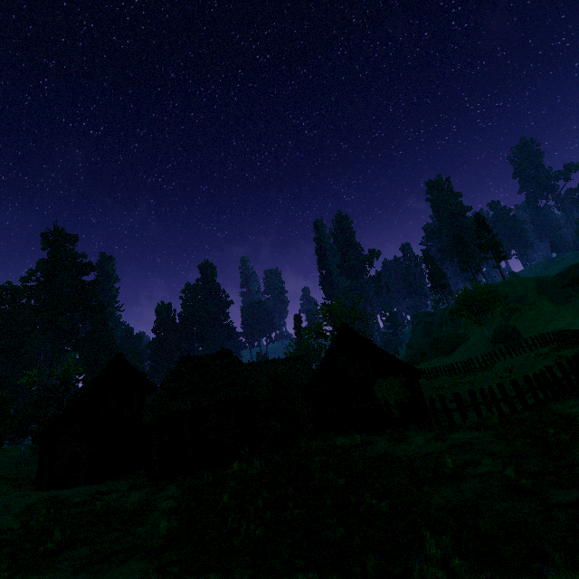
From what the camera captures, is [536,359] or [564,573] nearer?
[564,573]

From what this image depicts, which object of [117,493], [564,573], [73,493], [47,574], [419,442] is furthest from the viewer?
[73,493]

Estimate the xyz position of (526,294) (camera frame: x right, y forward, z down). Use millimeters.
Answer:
(44092, 53750, 924)

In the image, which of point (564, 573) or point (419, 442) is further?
point (419, 442)

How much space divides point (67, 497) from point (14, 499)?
2.75 meters

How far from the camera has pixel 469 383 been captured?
28.1 metres

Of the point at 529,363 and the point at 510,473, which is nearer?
the point at 510,473

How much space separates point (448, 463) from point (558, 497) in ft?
7.82

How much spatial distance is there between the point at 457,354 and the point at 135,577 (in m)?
58.3

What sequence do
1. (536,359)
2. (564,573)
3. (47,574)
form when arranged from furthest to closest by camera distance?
1. (536,359)
2. (47,574)
3. (564,573)

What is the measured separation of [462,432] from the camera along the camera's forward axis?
432 inches

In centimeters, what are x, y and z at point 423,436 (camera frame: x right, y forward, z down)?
(540, 1164, 591)

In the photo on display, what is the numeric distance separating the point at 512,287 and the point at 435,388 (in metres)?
39.5

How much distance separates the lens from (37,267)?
7538 cm

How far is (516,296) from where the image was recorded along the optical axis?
55.0 meters

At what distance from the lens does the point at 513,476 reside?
6273mm

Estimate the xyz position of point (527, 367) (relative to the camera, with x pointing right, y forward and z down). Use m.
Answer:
(18.41, 22.36, 6.04)

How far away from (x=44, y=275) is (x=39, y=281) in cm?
207

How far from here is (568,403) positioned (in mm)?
11430

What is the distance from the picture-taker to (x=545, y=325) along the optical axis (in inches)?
1783

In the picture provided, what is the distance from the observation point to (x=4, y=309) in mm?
68062

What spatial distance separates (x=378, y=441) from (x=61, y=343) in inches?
3316

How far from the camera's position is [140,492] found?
12.4m
